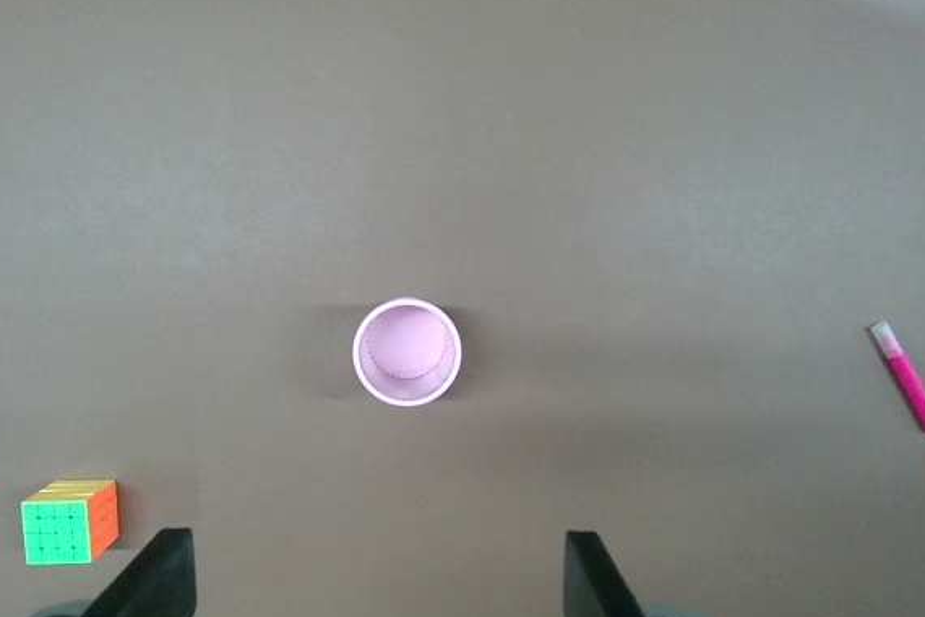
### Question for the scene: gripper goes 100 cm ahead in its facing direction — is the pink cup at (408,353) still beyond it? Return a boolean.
False

